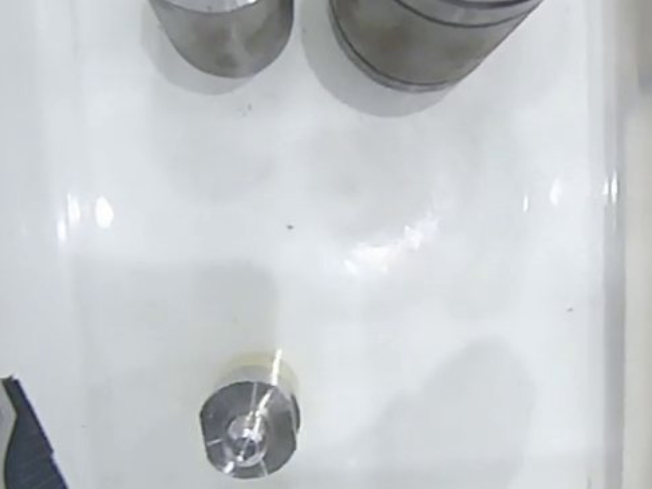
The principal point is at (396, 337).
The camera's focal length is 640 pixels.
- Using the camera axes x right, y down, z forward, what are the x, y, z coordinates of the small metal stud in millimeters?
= (-31, 21, 148)
